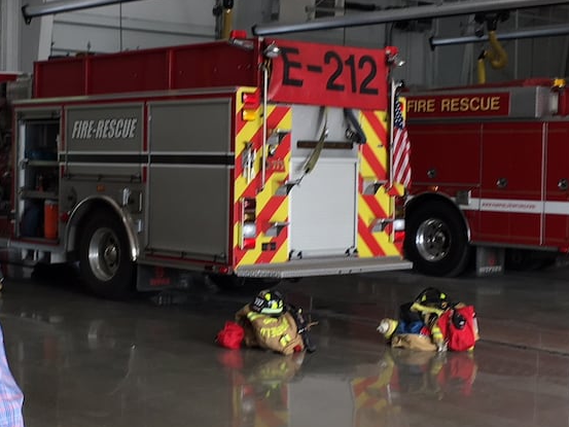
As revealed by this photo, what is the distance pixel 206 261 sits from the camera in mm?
9837

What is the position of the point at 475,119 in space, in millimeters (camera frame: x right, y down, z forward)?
(2366, -1176, 13810)

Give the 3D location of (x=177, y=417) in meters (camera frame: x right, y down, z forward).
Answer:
(-0.64, 1.22, 6.44)

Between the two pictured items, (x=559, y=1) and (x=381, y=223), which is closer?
(x=381, y=223)

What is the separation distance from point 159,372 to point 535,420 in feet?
8.40

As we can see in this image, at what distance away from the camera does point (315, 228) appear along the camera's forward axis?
10.2 m

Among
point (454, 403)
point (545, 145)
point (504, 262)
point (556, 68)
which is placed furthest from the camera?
point (556, 68)

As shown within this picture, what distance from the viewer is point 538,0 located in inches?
604

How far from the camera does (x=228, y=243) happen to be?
376 inches

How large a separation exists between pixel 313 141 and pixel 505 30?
16290 millimetres

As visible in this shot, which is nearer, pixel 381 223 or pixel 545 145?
pixel 381 223

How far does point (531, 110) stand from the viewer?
43.5 ft

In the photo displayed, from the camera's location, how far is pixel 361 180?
34.8ft

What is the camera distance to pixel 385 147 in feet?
35.5

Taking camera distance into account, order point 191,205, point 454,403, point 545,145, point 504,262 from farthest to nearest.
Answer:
point 504,262 > point 545,145 > point 191,205 > point 454,403

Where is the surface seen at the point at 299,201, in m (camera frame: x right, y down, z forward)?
(0.13, -0.12, 10.08)

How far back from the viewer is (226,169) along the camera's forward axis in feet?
31.5

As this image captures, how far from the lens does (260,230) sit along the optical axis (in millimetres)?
9739

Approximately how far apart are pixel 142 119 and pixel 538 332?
418 centimetres

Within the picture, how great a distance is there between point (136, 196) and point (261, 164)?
5.08ft

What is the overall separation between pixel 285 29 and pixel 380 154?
8016 mm

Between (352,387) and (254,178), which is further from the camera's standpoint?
(254,178)

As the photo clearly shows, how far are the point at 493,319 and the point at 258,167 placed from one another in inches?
114
